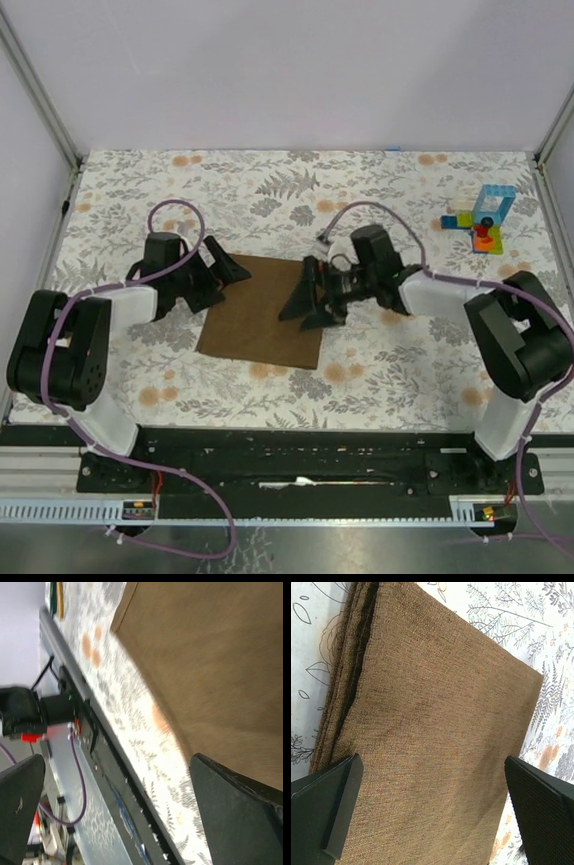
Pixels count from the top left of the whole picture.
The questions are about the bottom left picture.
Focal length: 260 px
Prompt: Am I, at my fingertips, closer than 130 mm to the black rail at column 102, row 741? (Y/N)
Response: N

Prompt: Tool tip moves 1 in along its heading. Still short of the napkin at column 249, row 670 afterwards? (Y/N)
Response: Y

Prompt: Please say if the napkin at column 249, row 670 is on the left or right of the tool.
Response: Going by the photo, right.

